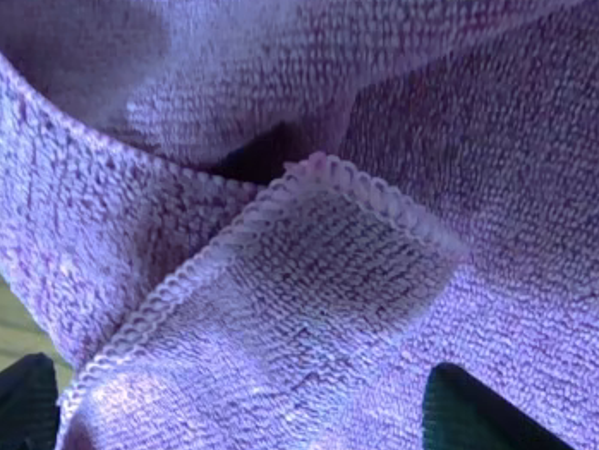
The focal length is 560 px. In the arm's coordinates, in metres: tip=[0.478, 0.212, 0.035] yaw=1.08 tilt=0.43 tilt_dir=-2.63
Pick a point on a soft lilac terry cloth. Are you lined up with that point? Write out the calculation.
Soft lilac terry cloth: at (515, 47)
Going straight down, the gripper lands at: (260, 370)
Offset right in the image ≈ 0.040 m
Offset up in the image ≈ 0.060 m
Image right, in the arm's axes = (cos(yaw), sin(yaw)) = (cos(1.08), sin(1.08)) = (0.471, 0.882)
Image up, in the arm's axes = (-sin(yaw), cos(yaw)) = (-0.882, 0.471)
Move = offset right * image right + offset up * image up = 0.040 * (0.471, 0.882) + 0.060 * (-0.882, 0.471) = (-0.034, 0.064) m
New position = tip + move = (0.478, 0.212) + (-0.034, 0.064) = (0.444, 0.276) m
Length of the move = sqrt((-0.034)^2 + 0.064^2) = 0.072 m
Lined up (within 0.02 m)? 0.072 >= 0.02, so no
